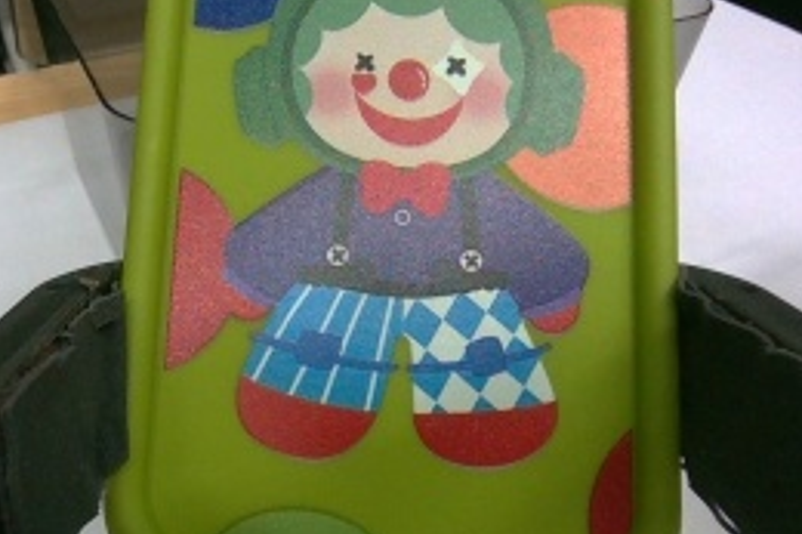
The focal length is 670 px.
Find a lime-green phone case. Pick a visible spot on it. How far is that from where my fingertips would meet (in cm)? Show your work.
Where the fingertips would meet: pixel (388, 320), depth ≈ 11.2 cm
Lime-green phone case: pixel (402, 263), depth ≈ 8.8 cm
Forward = object depth - fingertip depth = 8.8 - 11.2 = -2.4 cm
Right of the fingertips ≈ 0.0 cm
Down from the fingertips ≈ -0.9 cm
Total distance = sqrt(forward^2 + right^2 + down^2) = sqrt((-2.4)^2 + 0.0^2 + (-0.9)^2) = 2.6 cm
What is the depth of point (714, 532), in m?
0.200
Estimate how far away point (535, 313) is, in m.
0.085
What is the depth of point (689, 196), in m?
0.325
